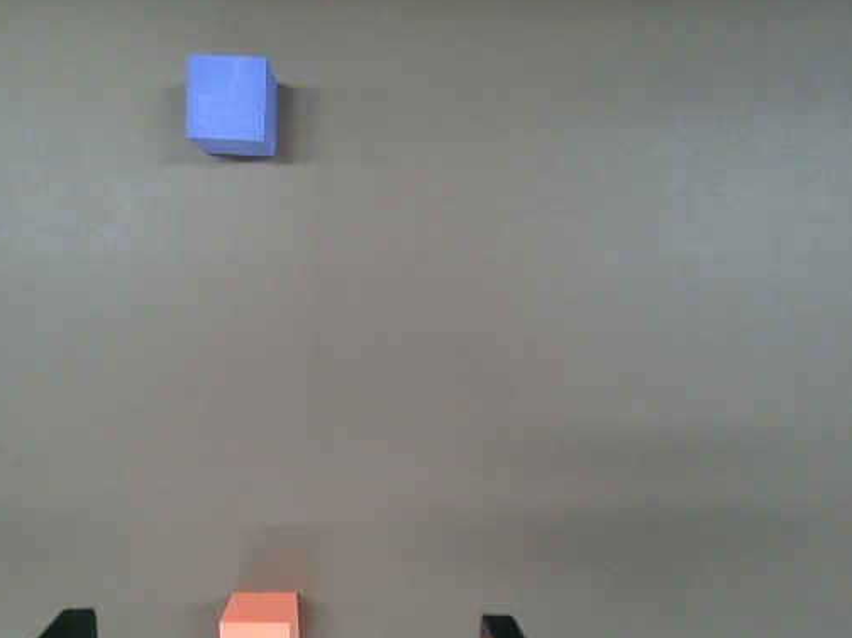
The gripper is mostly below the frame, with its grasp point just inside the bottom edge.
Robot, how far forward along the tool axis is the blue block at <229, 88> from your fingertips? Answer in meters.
0.348 m.
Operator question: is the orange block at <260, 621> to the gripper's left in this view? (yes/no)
Yes.
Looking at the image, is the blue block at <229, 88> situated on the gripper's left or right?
Left.
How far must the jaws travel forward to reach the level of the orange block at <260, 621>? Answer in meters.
0.369 m.
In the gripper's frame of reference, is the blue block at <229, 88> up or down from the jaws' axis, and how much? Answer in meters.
0.242 m up.
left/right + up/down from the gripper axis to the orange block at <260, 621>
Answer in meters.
0.051 m left, then 0.181 m down.
